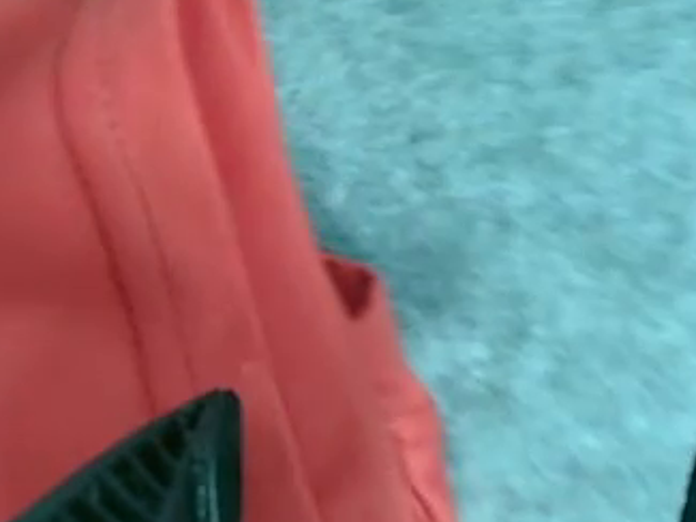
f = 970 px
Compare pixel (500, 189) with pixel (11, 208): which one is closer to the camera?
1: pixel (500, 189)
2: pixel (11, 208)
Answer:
2
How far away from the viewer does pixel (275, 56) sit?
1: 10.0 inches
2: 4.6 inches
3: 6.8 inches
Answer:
3
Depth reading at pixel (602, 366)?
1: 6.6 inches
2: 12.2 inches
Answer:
1
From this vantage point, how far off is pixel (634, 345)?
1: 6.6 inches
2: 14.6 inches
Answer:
1
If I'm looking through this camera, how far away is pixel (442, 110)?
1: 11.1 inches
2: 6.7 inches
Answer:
2
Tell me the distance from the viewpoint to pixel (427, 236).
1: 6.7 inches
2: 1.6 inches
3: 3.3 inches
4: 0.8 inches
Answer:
1
